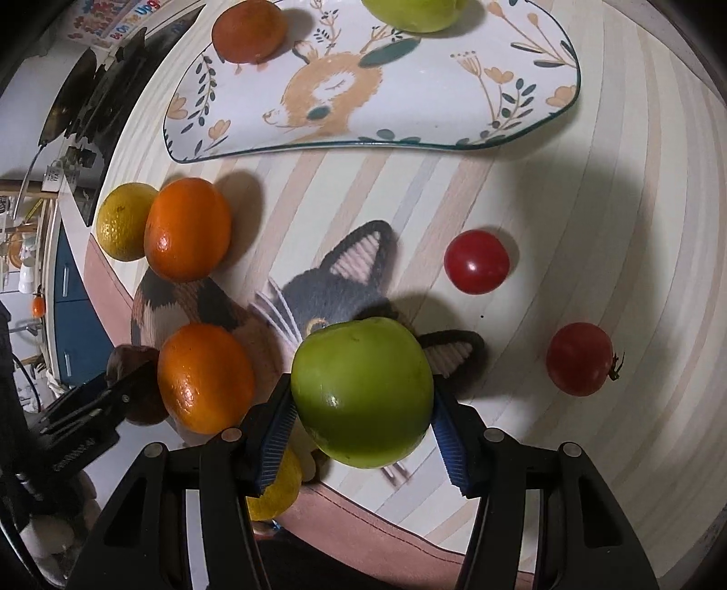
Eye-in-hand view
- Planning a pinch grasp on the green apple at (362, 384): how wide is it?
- Approx. 49 mm.
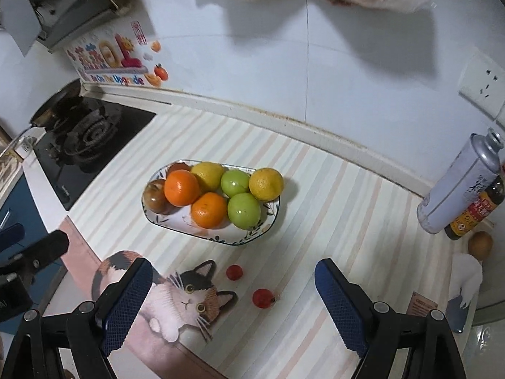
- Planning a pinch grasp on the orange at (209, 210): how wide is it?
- Approx. 64 mm.
